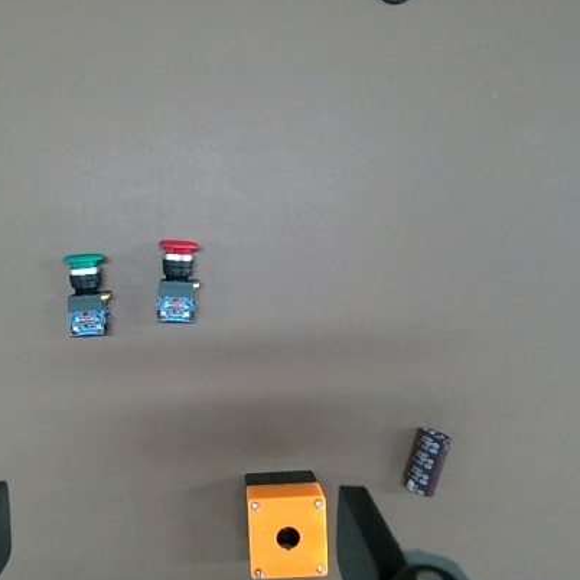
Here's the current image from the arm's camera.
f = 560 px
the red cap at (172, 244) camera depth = 54 cm
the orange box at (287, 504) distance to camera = 52 cm
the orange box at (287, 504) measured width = 7 cm
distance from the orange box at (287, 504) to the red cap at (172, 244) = 27 cm
